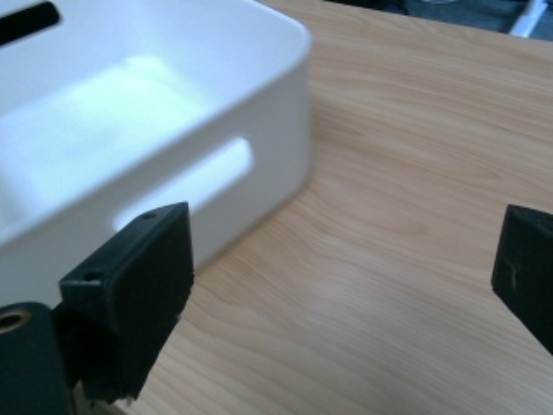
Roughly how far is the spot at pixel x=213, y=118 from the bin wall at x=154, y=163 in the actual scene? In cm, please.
3.1 cm.

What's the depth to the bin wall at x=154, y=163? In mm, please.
155 mm.

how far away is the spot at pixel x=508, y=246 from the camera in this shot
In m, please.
0.081 m.

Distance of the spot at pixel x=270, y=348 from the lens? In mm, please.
189 mm.

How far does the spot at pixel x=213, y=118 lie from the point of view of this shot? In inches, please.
6.4 in.

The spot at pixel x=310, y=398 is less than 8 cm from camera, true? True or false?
False.

